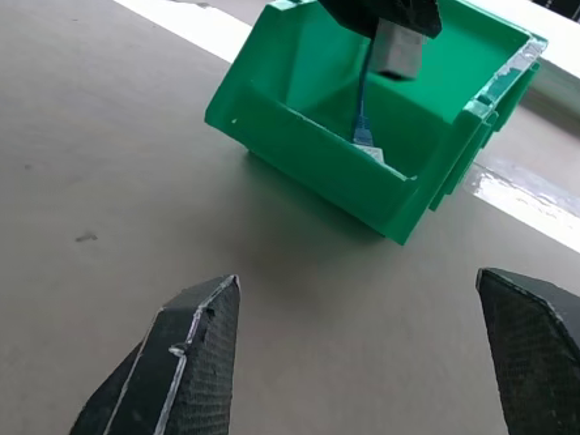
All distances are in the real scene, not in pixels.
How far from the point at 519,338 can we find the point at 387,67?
0.641 ft

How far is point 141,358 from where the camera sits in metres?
0.071

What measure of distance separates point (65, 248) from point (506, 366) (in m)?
0.189

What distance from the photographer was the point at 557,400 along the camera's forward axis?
6.9cm

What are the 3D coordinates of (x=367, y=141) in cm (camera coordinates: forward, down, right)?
(29.3, -4.3, 4.4)

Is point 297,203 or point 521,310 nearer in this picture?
point 521,310

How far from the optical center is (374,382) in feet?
0.679

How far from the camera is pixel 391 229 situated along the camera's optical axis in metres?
0.239

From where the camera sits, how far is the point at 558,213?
0.320 meters

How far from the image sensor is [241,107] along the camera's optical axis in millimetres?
257

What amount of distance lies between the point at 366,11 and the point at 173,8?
0.693 ft

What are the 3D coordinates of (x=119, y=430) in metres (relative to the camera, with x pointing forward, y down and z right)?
(0.061, 0.026, -0.020)

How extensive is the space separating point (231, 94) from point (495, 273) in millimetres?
186

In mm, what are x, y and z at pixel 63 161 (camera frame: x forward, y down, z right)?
(260, -28, -112)

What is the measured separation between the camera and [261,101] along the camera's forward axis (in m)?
0.251

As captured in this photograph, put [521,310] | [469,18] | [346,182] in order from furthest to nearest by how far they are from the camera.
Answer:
[469,18] > [346,182] > [521,310]

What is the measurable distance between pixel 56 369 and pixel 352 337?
11.6cm

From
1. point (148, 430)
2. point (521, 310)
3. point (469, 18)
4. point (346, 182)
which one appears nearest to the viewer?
point (148, 430)

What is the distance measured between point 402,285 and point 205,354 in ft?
0.605

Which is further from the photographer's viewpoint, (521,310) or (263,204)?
(263,204)

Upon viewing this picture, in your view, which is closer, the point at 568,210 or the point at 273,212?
the point at 273,212

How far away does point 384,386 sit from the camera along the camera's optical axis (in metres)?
0.207

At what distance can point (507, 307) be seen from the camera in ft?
0.294
